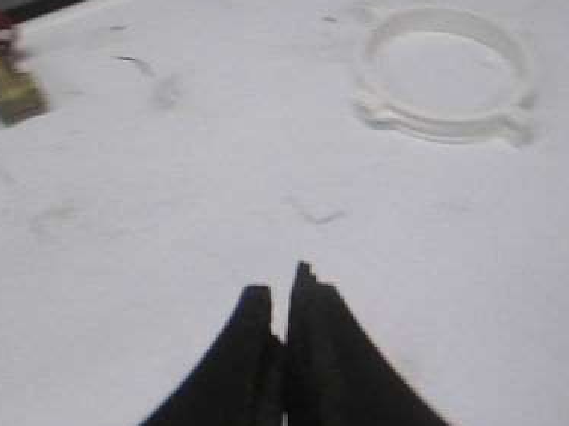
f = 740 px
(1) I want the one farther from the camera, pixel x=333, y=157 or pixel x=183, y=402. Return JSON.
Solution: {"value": "pixel x=333, y=157"}
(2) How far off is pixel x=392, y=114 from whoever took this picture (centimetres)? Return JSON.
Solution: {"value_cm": 47.7}
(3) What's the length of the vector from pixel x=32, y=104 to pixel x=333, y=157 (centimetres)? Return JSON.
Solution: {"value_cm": 20.2}
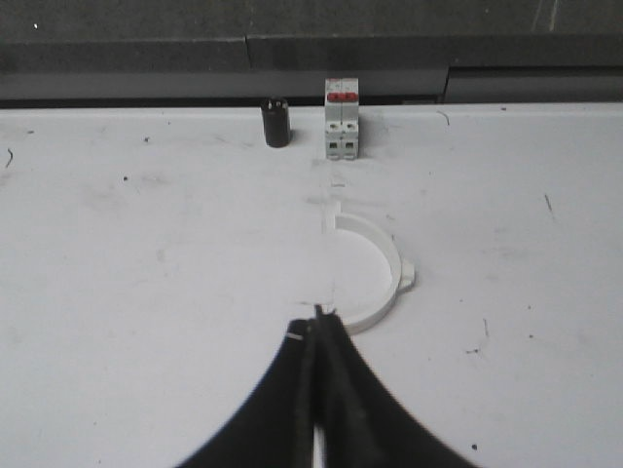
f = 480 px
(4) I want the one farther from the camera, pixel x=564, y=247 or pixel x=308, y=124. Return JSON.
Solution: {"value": "pixel x=308, y=124"}
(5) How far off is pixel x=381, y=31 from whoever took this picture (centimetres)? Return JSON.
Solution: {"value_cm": 51.3}
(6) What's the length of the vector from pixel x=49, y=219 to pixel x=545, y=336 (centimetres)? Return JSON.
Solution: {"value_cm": 47.6}
